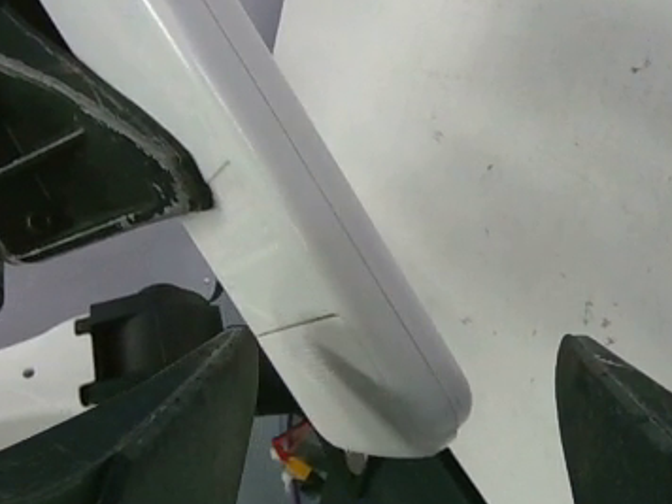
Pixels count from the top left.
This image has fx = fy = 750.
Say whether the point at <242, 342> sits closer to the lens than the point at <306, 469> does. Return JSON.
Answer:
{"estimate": true}
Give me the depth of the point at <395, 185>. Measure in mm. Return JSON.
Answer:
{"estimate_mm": 452}
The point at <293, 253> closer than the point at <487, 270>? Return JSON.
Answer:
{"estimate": true}
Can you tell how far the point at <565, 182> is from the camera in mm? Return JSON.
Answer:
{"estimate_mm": 315}
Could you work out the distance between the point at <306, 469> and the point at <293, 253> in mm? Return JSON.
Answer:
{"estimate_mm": 407}
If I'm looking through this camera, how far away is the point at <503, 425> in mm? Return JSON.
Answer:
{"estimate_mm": 348}
